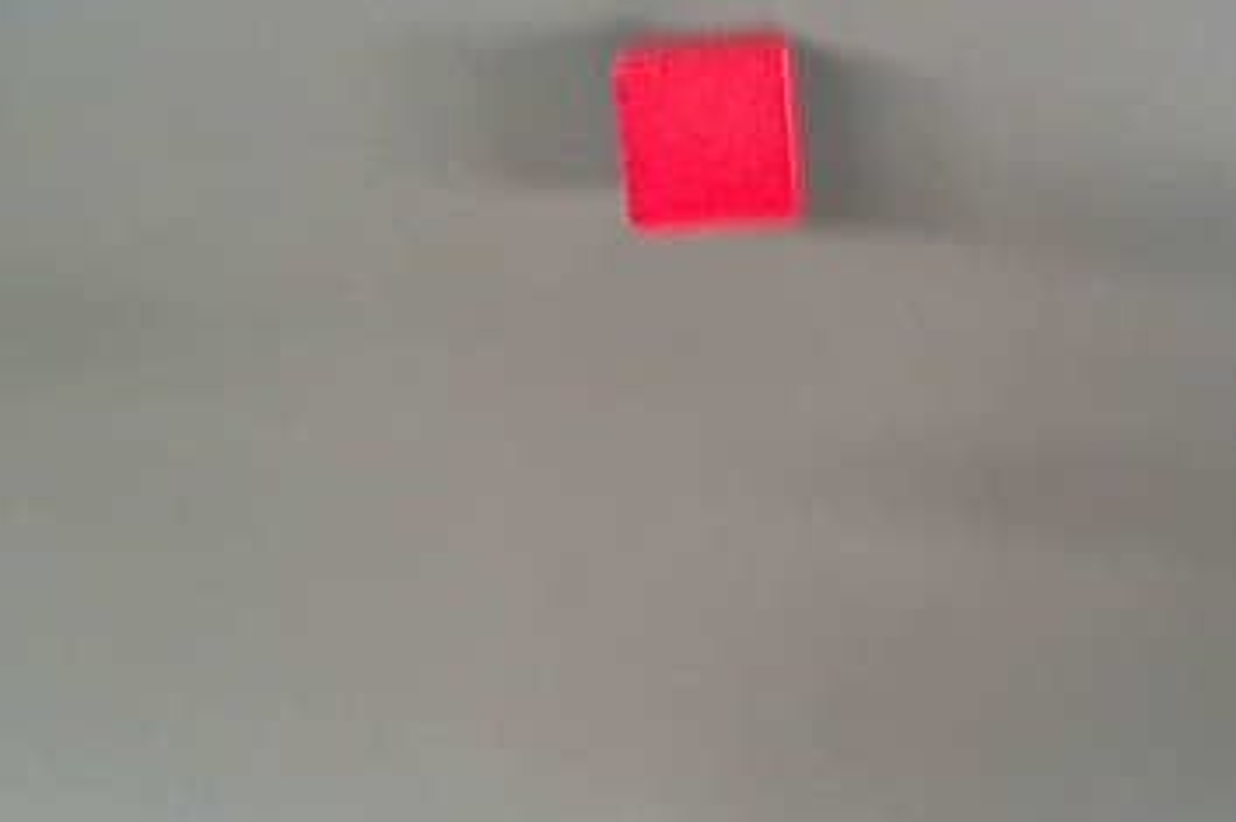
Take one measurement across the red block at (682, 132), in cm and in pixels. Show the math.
Physical size: about 5.3 cm
Endpoints: (622, 138), (793, 123)
Apparent size = sqrt((793 - 622)^2 + (138 - 123)^2) = 172 px
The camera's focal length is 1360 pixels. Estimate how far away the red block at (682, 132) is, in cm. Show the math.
Depth = focal length * physical size / apparent size = 1360 * 5.3 / 172 = 41.9 cm
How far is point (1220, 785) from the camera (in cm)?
58.7
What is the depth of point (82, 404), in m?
0.500
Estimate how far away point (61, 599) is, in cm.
53.3
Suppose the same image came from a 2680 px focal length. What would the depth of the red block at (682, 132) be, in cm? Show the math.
Depth = focal length * physical size / apparent size = 2680 * 5.3 / 172 = 82.6 cm
